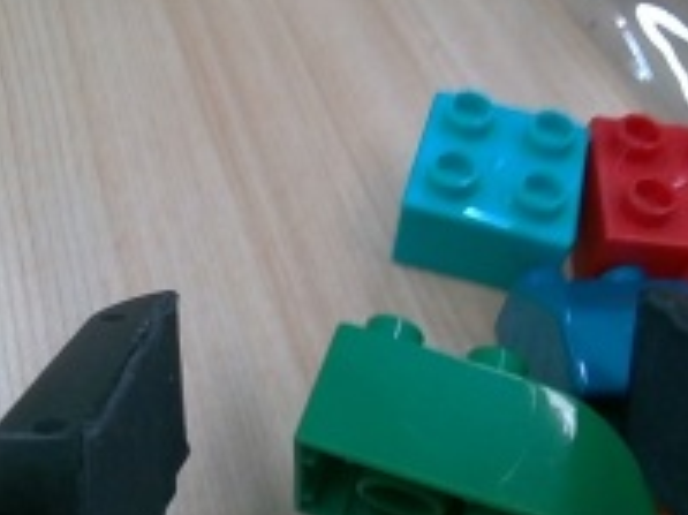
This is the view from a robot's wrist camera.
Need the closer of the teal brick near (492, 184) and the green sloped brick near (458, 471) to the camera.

green sloped brick

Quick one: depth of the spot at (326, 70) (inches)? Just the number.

7.2

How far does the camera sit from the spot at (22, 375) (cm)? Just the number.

13.4

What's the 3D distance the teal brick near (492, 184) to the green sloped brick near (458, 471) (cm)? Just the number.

6.1

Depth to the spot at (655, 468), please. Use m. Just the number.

0.087

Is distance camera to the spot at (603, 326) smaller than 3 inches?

No.

